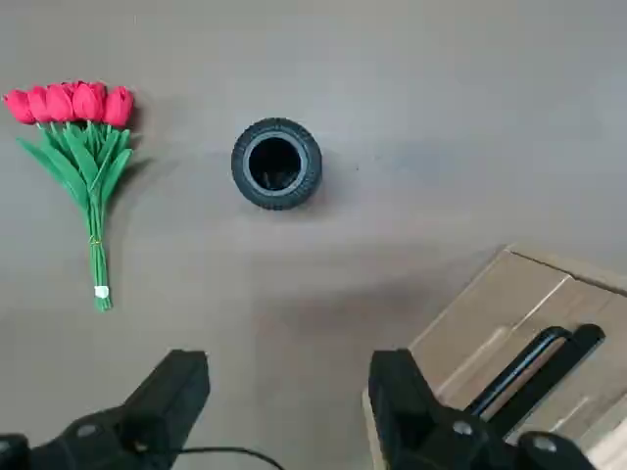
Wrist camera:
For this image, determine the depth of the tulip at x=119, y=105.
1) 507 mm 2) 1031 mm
1
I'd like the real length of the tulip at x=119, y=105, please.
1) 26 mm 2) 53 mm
2
